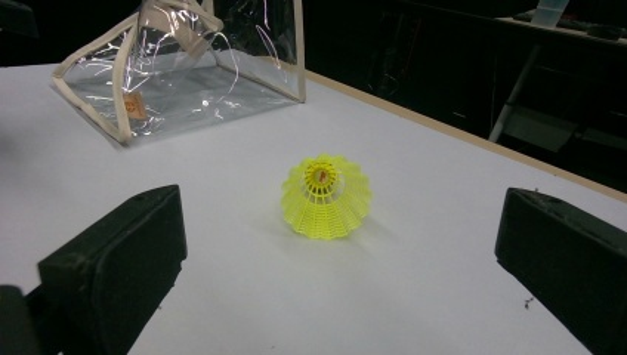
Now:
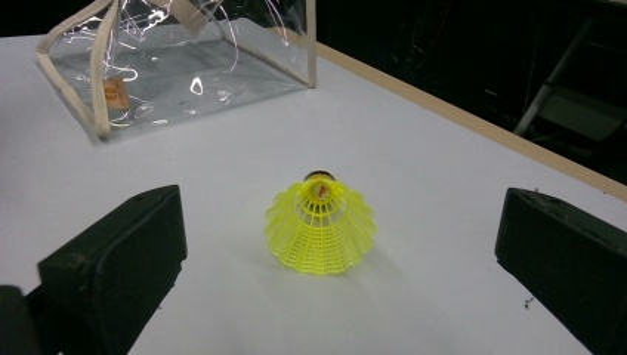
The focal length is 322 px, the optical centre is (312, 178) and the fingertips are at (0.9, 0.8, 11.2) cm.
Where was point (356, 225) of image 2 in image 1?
[354, 197]
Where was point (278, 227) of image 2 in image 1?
[289, 201]
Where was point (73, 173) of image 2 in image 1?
[102, 172]
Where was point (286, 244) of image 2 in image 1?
[297, 217]
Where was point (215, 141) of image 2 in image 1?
[223, 145]
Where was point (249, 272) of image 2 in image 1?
[266, 241]
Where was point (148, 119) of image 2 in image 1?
[162, 128]
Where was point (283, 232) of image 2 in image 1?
[294, 207]
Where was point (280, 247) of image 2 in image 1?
[292, 218]
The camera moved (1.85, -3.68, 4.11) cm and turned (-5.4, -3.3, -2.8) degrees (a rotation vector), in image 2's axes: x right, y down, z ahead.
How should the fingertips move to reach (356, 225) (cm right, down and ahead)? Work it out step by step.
Same point in image 1: (354, 197)
Lens distortion: small
With the camera's turn undone = (354, 197) rotated by (5.4, 3.3, 2.8) degrees = (373, 169)
Shift in y = 169 - 225 = -56 px
Pixels from centre = 169 - 178 = -9 px
Depth = (focal length * move down - pixels from centre * move ahead) / shift = (322 * (-3.68) - (-9) * 4.11) / (-56) = (-1184.96 - (-36.99)) / (-56) = -1147.97 / (-56) = 20.5 cm
Right of the camera = (x - centre x) * depth / focal length = (356 - 312) * 20.5 / 322 = 2.8 cm
Down from the camera = (y - centre y) * depth / focal length = (225 - 178) * 20.5 / 322 = 3.0 cm
From the fingertips = (right, down, depth) - fingertips = (2.8, 3.0, 20.5) - (0.9, 0.8, 11.2) = (1.9, 2.2, 9.3) cm
Between the fingers? no
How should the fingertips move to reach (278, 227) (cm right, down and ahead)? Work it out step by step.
Same point in image 1: (289, 201)
Lens distortion: small
With the camera's turn undone = (289, 201) rotated by (5.4, 3.3, 2.8) degrees = (307, 170)
Shift in y = 170 - 227 = -57 px
Pixels from centre = 170 - 178 = -8 px
Depth = (focal length * move down - pixels from centre * move ahead) / shift = (322 * (-3.68) - (-8) * 4.11) / (-57) = (-1184.96 - (-32.88)) / (-57) = -1152.08 / (-57) = 20.2 cm
Right of the camera = (x - centre x) * depth / focal length = (278 - 312) * 20.2 / 322 = -2.1 cm
Down from the camera = (y - centre y) * depth / focal length = (227 - 178) * 20.2 / 322 = 3.1 cm
From the fingertips = (right, down, depth) - fingertips = (-2.1, 3.1, 20.2) - (0.9, 0.8, 11.2) = (-3.0, 2.3, 9.0) cm
Between the fingers? no
